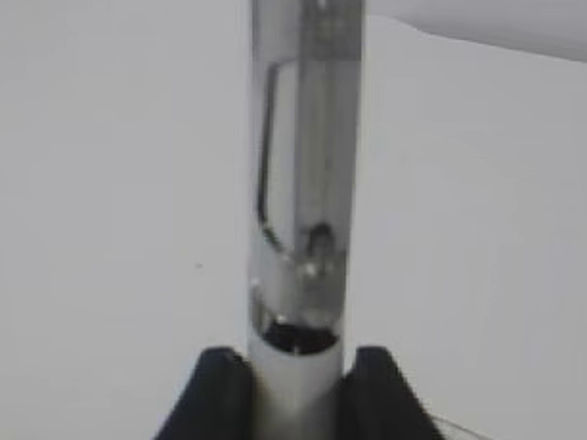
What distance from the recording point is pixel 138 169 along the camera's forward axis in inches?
22.45

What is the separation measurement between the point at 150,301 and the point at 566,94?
38.2 cm

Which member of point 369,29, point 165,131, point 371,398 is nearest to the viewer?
point 371,398

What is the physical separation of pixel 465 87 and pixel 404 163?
0.462ft

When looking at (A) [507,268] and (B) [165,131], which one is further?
(B) [165,131]

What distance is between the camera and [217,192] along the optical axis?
1.799ft

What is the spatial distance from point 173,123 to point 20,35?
22.5 centimetres

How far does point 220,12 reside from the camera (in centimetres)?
84.5

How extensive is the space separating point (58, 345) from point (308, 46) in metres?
0.356

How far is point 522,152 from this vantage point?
1.974 ft

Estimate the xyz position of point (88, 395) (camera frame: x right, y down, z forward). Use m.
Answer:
(-0.085, 0.072, 0.394)

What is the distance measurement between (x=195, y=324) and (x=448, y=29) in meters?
0.470

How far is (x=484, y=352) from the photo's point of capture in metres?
0.423

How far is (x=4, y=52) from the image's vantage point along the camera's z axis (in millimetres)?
742

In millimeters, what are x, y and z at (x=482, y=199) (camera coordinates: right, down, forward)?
(110, -12, 546)

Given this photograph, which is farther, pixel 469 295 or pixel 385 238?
pixel 385 238

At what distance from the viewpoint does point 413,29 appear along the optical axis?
814 mm

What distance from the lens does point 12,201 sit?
0.535 m

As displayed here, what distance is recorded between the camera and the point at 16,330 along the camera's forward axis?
0.432 meters

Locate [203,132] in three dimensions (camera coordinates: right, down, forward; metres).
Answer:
(-0.060, -0.058, 0.618)

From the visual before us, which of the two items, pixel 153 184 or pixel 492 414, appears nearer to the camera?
pixel 492 414

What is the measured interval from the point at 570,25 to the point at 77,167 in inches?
16.69

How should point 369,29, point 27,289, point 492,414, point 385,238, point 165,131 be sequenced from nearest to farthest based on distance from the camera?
point 492,414 → point 27,289 → point 385,238 → point 165,131 → point 369,29
